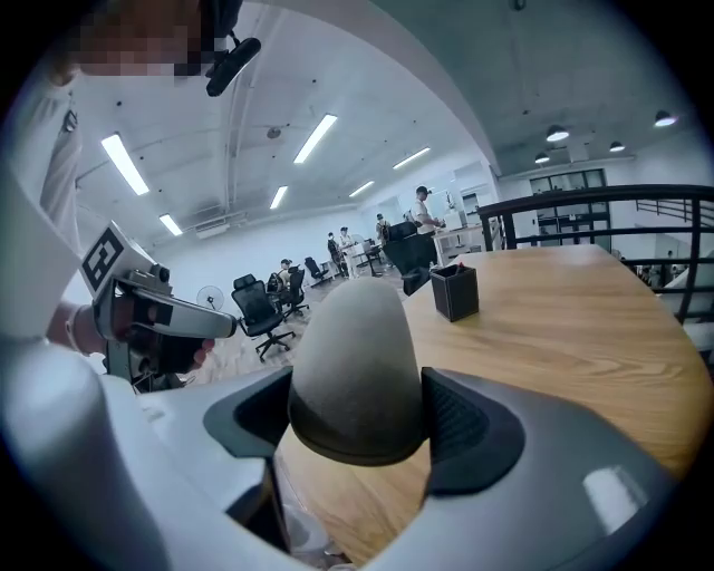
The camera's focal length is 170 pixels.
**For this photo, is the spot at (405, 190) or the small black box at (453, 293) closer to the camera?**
the small black box at (453, 293)

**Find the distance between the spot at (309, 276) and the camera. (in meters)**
The camera is 5.87m from the spot at (309, 276).

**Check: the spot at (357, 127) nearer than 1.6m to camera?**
Nope

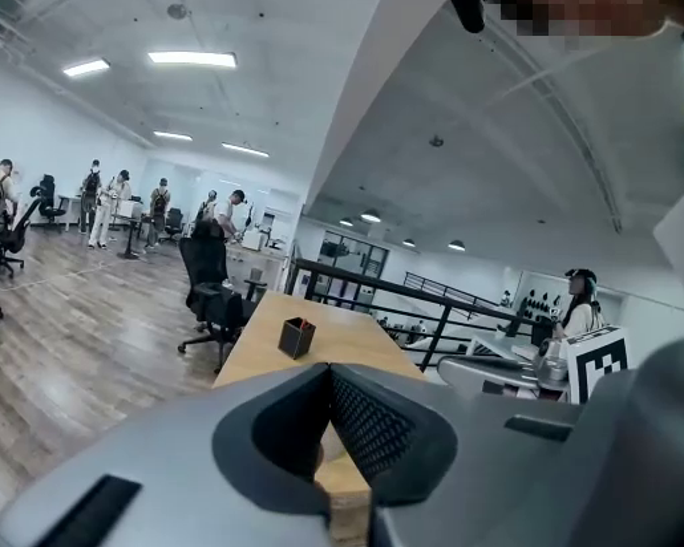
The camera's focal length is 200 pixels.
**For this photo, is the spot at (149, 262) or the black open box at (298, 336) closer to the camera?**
the black open box at (298, 336)

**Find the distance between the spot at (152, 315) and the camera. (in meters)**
The camera is 1.64m from the spot at (152, 315).

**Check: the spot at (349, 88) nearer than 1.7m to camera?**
Yep

